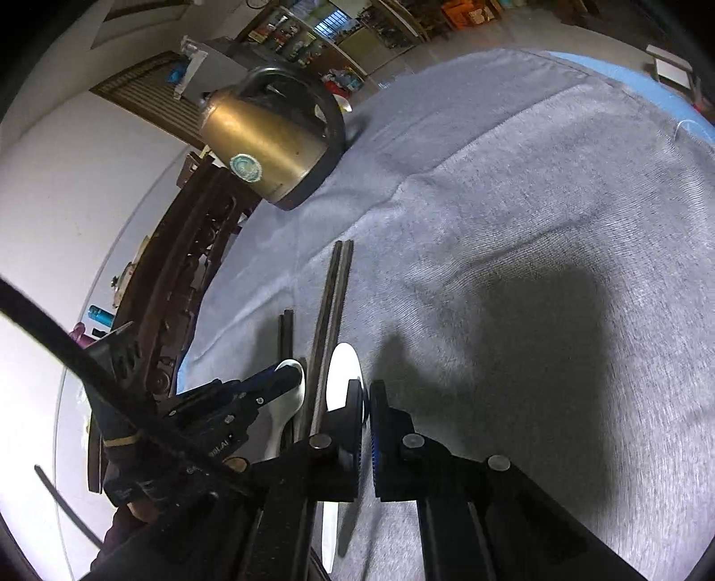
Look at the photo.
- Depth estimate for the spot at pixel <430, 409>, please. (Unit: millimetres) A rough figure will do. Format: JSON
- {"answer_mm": 128}
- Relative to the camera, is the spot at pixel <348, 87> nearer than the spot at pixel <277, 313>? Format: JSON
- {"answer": false}
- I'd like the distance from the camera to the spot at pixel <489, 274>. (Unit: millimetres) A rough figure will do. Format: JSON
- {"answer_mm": 132}
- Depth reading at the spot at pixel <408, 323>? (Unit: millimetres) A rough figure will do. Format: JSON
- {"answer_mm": 157}
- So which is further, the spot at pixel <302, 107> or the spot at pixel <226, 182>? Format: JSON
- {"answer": "spot at pixel <226, 182>"}
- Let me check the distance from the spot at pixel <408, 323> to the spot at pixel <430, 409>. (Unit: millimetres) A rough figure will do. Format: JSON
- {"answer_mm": 51}
